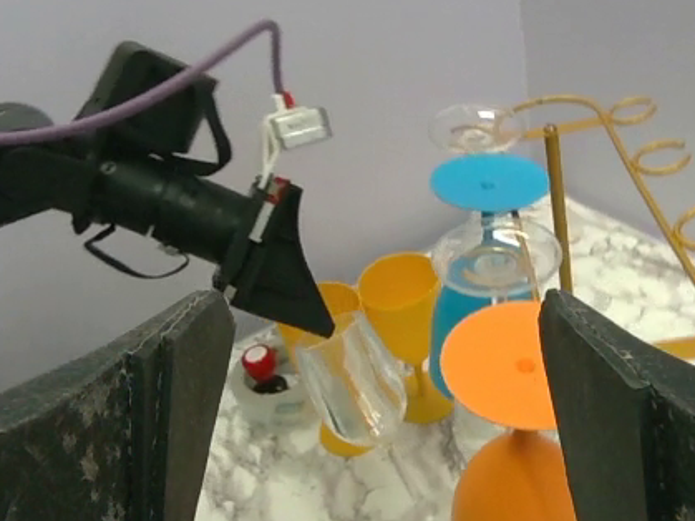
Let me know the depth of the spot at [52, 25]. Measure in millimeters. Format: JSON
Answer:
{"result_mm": 662}
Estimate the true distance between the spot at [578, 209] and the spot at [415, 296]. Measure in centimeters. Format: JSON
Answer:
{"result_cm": 40.6}
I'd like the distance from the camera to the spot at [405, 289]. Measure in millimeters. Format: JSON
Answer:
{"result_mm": 675}
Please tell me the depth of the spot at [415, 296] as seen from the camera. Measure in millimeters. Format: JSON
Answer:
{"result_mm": 674}
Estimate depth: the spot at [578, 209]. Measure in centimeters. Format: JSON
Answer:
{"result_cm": 95.0}
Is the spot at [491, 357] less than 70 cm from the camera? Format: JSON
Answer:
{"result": true}
